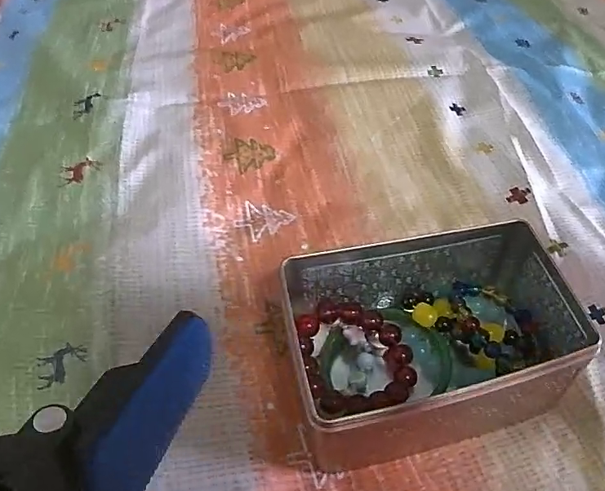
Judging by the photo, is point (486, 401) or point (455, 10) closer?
point (486, 401)

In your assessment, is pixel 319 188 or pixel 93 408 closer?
pixel 93 408

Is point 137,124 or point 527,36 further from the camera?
point 527,36

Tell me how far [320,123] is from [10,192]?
0.867 feet

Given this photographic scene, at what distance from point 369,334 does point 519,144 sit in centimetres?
23.3

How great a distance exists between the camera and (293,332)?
8.62 inches

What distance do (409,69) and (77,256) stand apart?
0.340 meters

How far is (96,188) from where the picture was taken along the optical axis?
352 millimetres

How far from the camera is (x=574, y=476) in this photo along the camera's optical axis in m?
0.221

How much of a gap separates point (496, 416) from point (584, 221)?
0.646ft

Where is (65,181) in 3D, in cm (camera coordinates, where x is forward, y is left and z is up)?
(35.5, 18.5, 4.2)

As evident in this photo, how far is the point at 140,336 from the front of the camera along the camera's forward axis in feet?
0.919

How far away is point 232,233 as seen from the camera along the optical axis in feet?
1.097

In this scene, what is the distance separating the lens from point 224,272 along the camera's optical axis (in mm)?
314

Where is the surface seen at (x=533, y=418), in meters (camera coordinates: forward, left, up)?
(0.247, -0.123, -0.101)

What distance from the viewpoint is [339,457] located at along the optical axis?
0.217 meters

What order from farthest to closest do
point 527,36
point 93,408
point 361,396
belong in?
point 527,36 > point 361,396 > point 93,408

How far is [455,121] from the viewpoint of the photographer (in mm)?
411

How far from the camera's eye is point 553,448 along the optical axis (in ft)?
0.765

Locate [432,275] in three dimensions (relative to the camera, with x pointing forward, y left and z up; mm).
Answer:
(275, -72, -17)

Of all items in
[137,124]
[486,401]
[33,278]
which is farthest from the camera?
[137,124]

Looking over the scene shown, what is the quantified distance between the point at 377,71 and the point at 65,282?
0.332 meters

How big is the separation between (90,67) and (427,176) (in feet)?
1.131
